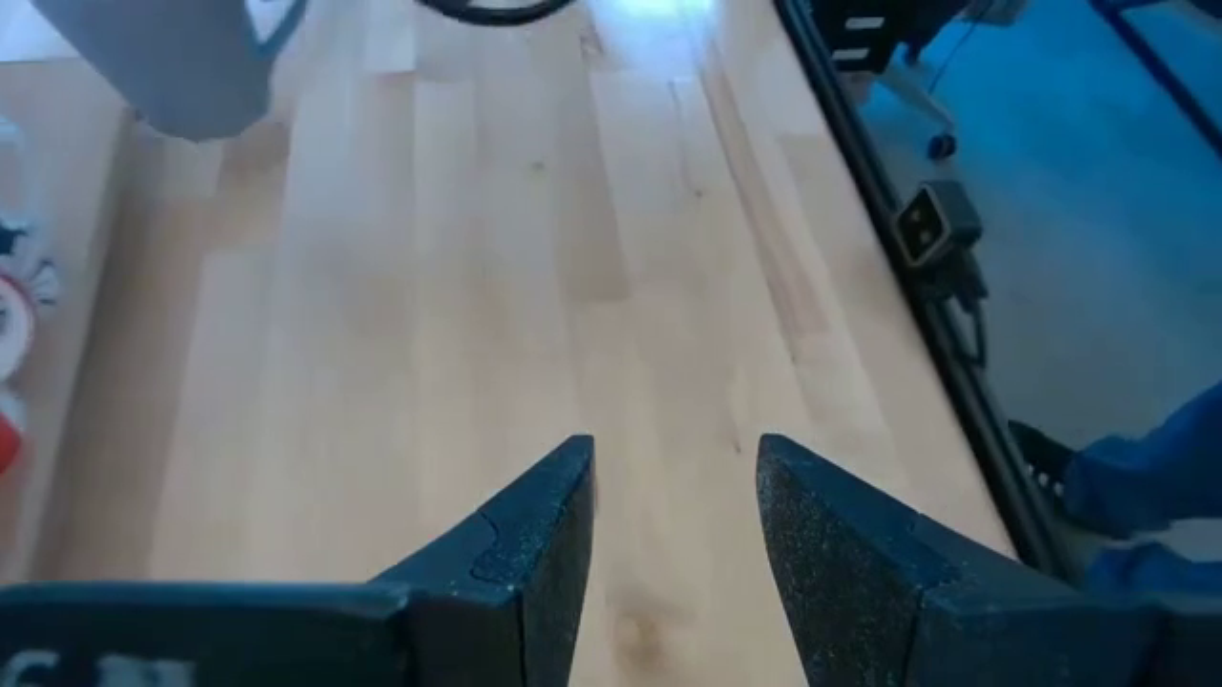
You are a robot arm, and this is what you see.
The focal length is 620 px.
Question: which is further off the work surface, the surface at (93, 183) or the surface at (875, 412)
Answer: The surface at (93, 183)

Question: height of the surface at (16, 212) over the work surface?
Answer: 10 cm

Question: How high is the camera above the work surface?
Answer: 35 cm

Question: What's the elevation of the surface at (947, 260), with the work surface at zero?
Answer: 4 cm

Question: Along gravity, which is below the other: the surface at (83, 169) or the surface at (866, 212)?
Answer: The surface at (866, 212)

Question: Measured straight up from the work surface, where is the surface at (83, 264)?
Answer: 4 cm

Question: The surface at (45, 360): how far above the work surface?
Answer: 4 cm

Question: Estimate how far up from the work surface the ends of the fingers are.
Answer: 25 cm

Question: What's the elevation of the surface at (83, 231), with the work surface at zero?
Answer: 4 cm

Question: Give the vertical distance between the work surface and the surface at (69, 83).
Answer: 4 cm

